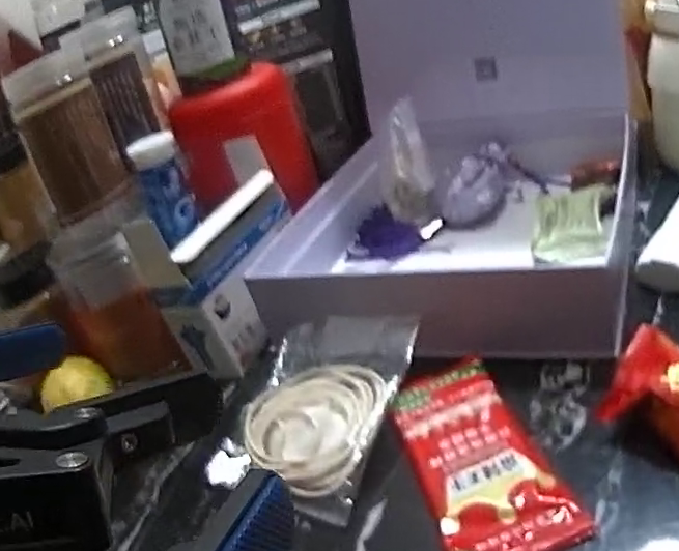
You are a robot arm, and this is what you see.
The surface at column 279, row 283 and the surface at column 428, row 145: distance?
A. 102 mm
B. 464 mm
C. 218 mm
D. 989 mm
C.
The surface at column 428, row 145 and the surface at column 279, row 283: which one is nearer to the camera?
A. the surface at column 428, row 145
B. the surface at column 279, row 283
B.
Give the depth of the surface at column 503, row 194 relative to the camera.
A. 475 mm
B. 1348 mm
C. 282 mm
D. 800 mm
A.
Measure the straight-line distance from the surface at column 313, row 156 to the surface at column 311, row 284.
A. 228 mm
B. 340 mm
A.
